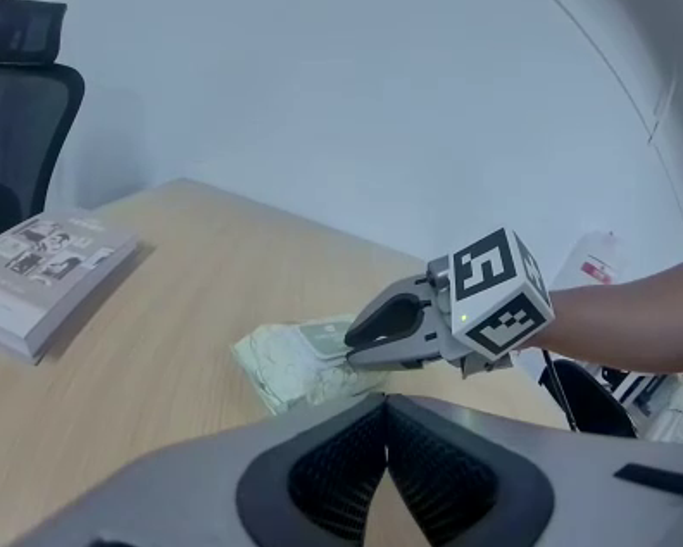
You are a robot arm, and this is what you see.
How far is pixel (259, 213) located from pixel (376, 52)? Measure in centimetres. Just the number. 67.0
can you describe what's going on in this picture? a person's arm reaches in from the right with a hand-held gripper that has black and white markers on it, pinching a pale green soft pack on a wooden table, with a book and part of a chair off to the left.
Between pixel (376, 52) and pixel (271, 252), which is at greater depth? pixel (376, 52)
The pack at (283, 363) and pixel (382, 90): distance? Measure in centimetres. Just the number. 90.6
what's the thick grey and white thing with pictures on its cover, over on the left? it's a thick book lying on the table.
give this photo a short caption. a marker-covered gripper grabs a soft pack on a wooden table.
Can you tell me which is farther away, pixel (483, 188) or the pack at (283, 363)? pixel (483, 188)
